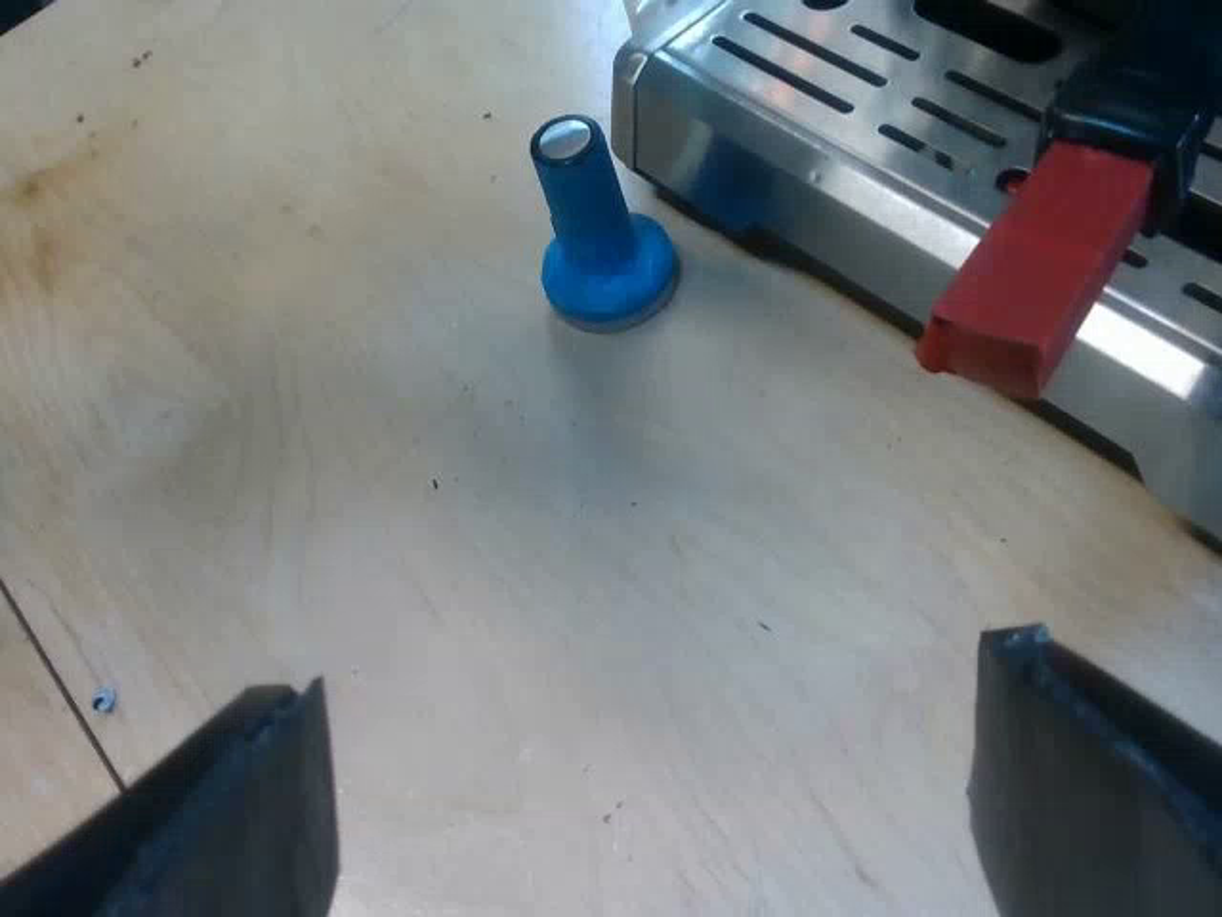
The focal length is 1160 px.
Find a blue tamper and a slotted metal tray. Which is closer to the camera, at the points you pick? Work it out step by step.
Blue tamper: pixel (608, 262), depth ≈ 41.6 cm
Slotted metal tray: pixel (854, 132), depth ≈ 37.7 cm
Depths: 37.7 < 41.6
Answer: slotted metal tray
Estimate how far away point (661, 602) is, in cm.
36.5
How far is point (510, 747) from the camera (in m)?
0.349
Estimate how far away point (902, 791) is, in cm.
31.8
